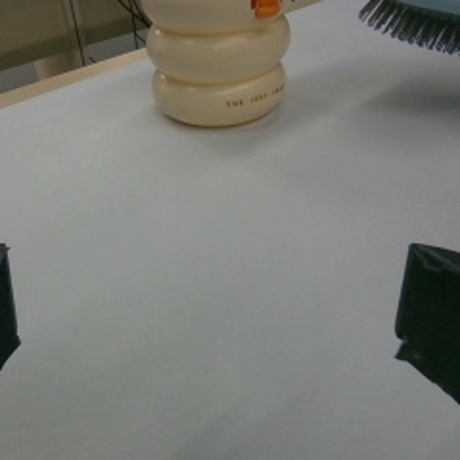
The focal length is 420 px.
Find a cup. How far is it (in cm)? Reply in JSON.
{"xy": [221, 66], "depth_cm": 28.0}
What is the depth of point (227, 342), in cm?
17.3
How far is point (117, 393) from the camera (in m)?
0.159
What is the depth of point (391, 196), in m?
0.240
